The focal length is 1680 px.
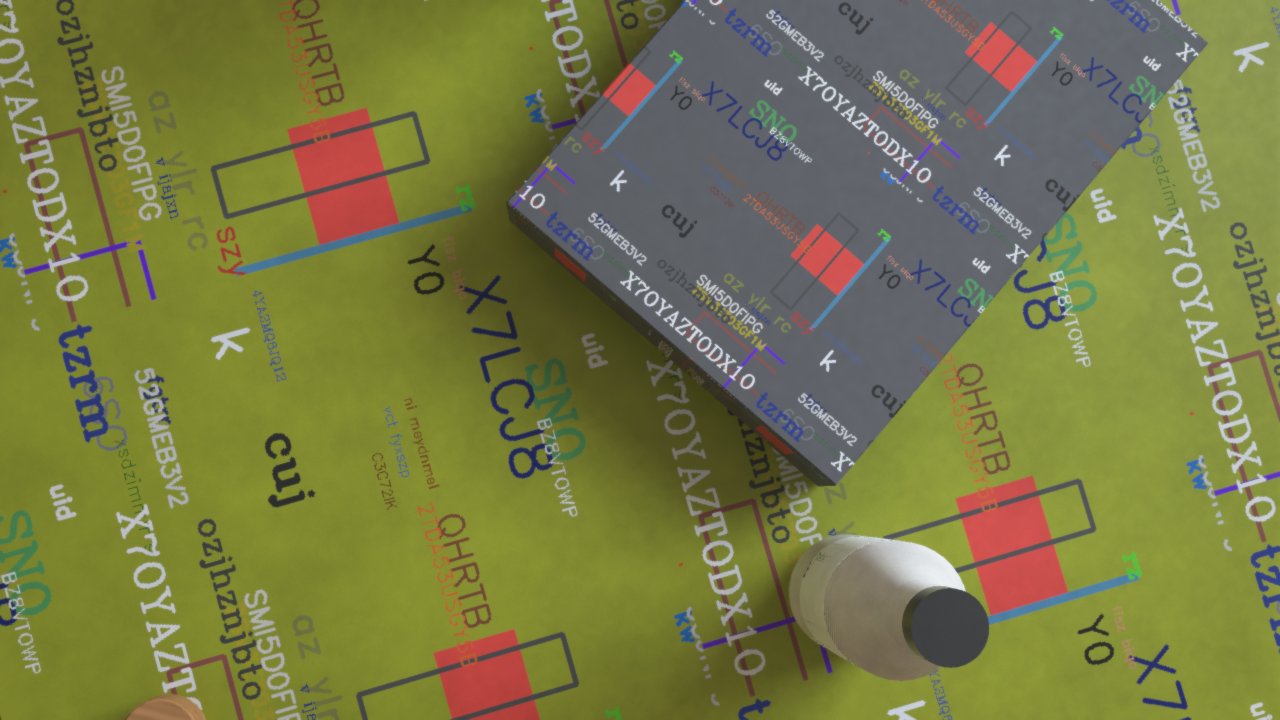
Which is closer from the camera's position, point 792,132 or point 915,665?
point 915,665

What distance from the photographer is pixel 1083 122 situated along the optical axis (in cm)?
83.5

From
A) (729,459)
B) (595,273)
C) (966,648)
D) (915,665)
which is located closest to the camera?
(966,648)

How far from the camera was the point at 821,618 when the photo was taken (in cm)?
76.2

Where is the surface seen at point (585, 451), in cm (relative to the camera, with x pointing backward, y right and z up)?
(-86.8, -2.8, -4.7)

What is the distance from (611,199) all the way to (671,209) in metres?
0.030

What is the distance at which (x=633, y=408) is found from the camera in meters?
0.871

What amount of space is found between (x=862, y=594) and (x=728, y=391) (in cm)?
14.5

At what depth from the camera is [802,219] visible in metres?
0.824

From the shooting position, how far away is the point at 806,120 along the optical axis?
0.828m

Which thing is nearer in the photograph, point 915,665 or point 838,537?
point 915,665

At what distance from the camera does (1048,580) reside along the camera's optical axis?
87.4cm

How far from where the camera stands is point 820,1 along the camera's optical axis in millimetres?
833

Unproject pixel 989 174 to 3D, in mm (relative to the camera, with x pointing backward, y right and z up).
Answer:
(-830, 173, 92)

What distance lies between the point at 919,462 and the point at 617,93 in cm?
24.7

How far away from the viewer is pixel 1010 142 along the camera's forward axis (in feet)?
2.731

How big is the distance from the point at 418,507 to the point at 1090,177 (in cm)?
37.6
